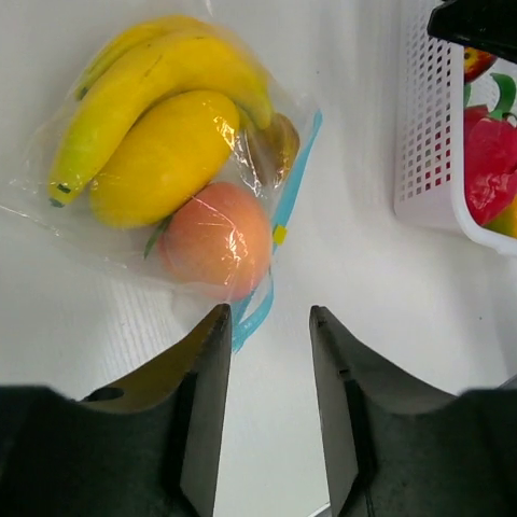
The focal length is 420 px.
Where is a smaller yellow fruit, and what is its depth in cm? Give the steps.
Location: (173, 151)
Opposite edges: (103, 222), (227, 98)
Size in the image = √((227 - 103)² + (222 - 98)²) = 175 px
True size ≈ 11.2 cm
Depth = focal length · true size / size in the image = 420 · 11.2 / 175 = 26.9 cm
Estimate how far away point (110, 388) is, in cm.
7.7
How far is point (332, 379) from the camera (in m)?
0.102
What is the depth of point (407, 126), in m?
0.415
